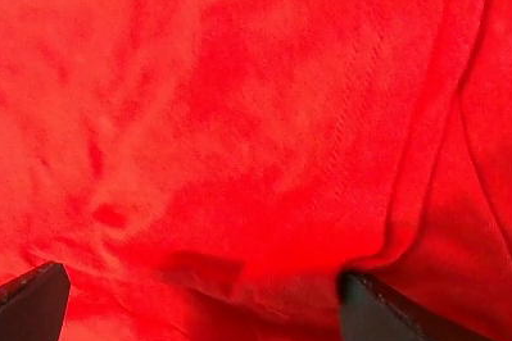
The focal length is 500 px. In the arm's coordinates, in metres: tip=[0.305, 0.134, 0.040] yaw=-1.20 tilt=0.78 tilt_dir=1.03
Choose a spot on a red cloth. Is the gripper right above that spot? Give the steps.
Red cloth: pixel (205, 107)
Where the gripper would land: (246, 249)
Error right in the picture ≈ -0.016 m
Error up in the picture ≈ 0.047 m
Picture right, in the arm's axes = (cos(yaw), sin(yaw)) = (cos(-1.20), sin(-1.20)) = (0.362, -0.932)
Picture up, in the arm's axes = (-sin(yaw), cos(yaw)) = (0.932, 0.362)
Move = error right · picture right + error up · picture up = -0.016 · (0.362, -0.932) + 0.047 · (0.932, 0.362) = (0.038, 0.032) m
Goal = tip + move = (0.305, 0.134) + (0.038, 0.032) = (0.343, 0.166) m
Distance to move = √(0.038² + 0.032²) = 0.050 m
Lined up (within 0.02 m)? 0.050 ≥ 0.02, so no
